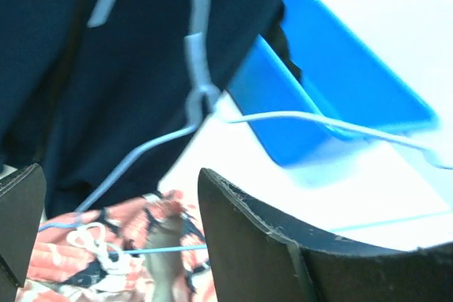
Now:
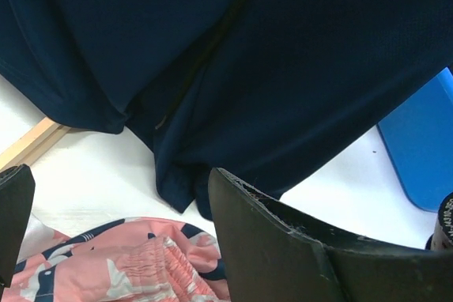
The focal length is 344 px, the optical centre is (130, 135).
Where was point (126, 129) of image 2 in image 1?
[6, 167]
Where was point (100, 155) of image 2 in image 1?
out of view
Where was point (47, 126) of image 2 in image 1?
out of view
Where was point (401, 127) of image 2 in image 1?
[250, 98]
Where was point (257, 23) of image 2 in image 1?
[92, 45]
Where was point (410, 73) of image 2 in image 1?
[226, 63]
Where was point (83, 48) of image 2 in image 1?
out of view
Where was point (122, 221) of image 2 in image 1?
hidden
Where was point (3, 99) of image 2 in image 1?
out of view
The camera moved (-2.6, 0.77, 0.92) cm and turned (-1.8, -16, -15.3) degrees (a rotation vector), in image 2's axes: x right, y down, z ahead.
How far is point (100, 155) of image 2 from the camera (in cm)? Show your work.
In image 1: out of view, so can't triangulate
Depth ≈ 38.6 cm
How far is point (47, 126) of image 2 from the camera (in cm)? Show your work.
In image 1: out of view, so can't triangulate
Depth ≈ 33.8 cm
